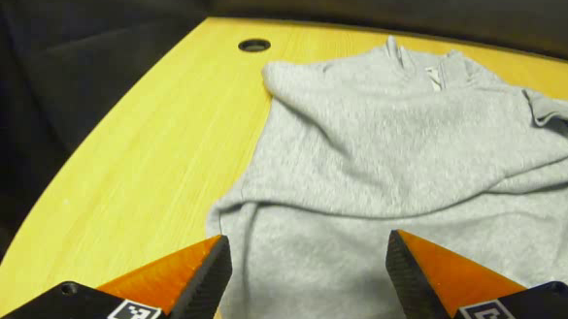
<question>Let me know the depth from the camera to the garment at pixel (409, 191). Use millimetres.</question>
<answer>Approx. 233 mm</answer>
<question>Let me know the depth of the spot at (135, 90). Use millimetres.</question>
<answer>Approx. 374 mm</answer>
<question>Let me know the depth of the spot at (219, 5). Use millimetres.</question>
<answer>Approx. 513 mm</answer>
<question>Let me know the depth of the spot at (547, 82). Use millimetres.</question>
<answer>Approx. 412 mm</answer>
